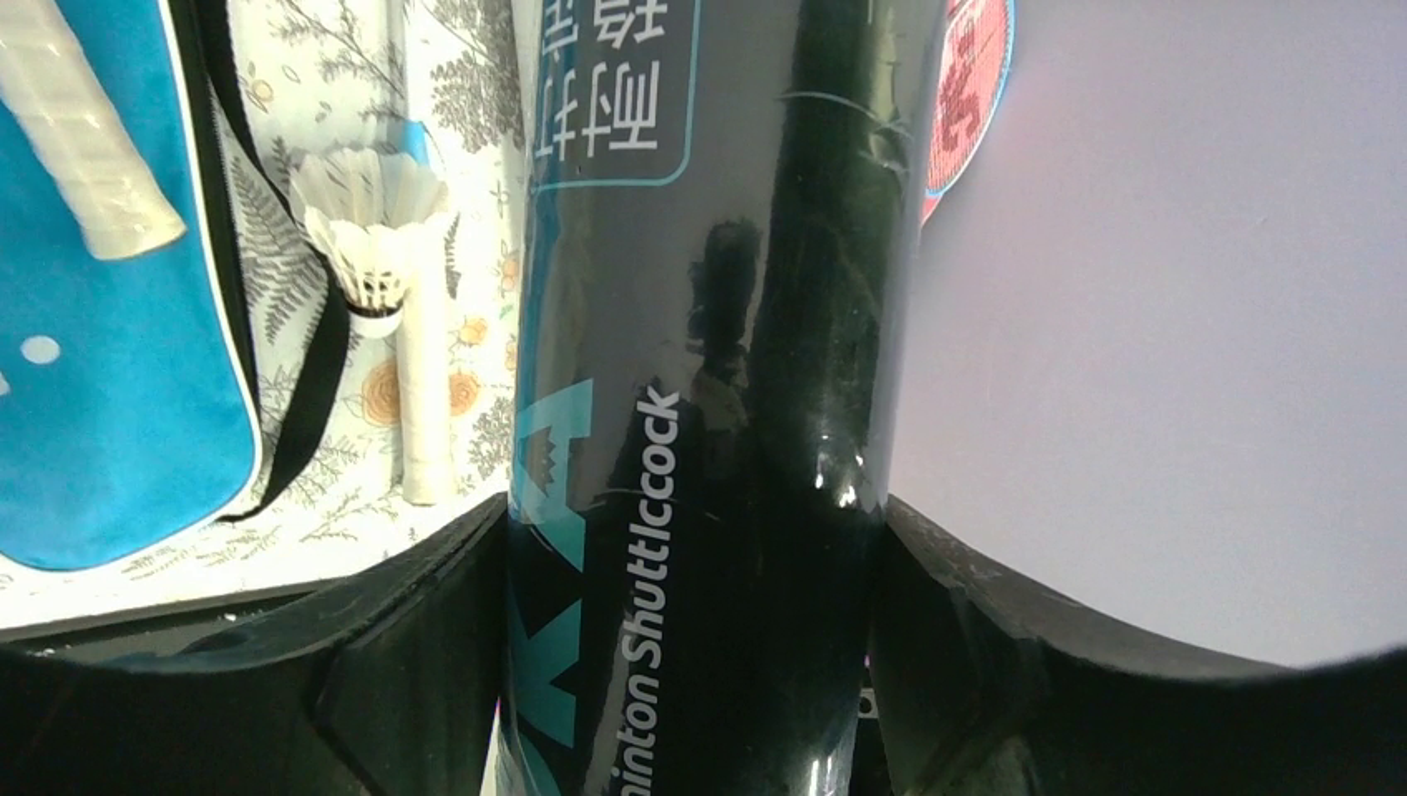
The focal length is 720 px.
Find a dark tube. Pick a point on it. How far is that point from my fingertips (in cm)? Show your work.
Where the fingertips would meet: at (696, 495), depth ≈ 14.9 cm
Dark tube: at (730, 148), depth ≈ 9.1 cm
Forward = object depth − fingertip depth = 9.1 − 14.9 = -5.8 cm
Right of the fingertips ≈ 0.5 cm
Down from the fingertips ≈ -5.2 cm
Total distance = √(forward² + right² + down²) = √((-5.8)² + 0.5² + (-5.2)²) = 7.8 cm
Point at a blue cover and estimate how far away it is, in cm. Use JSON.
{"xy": [130, 427], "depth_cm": 28.7}
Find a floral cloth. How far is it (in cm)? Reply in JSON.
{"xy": [334, 83], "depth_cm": 31.6}
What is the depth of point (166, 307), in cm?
28.4
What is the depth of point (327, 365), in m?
0.353
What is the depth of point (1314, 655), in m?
0.677
